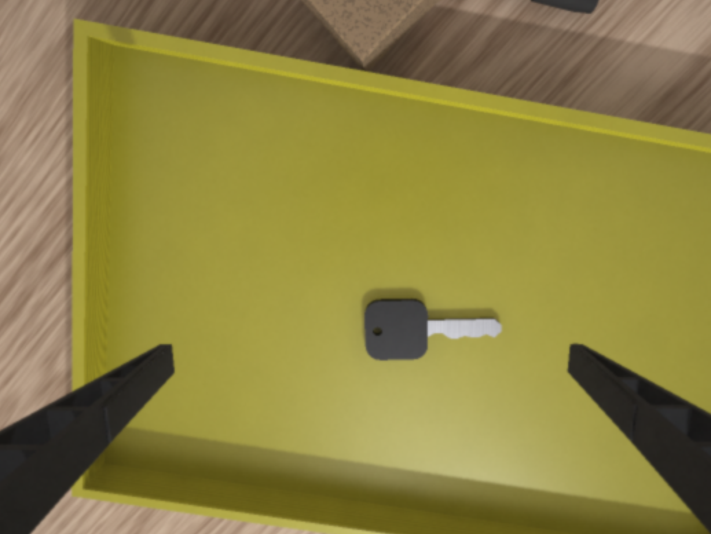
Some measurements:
the tray at (455, 223) depth value: 197 millimeters
point-to-point distance the tray at (455, 223)–the key at (414, 328): 47 millimeters
the key at (414, 328) camera distance: 206 millimeters
distance from camera to point (237, 138): 193 millimeters
straight-line distance point (506, 343) to point (629, 497): 102 millimeters
distance camera to point (37, 277): 216 millimeters
lens-to-point (629, 497) distance: 226 millimeters
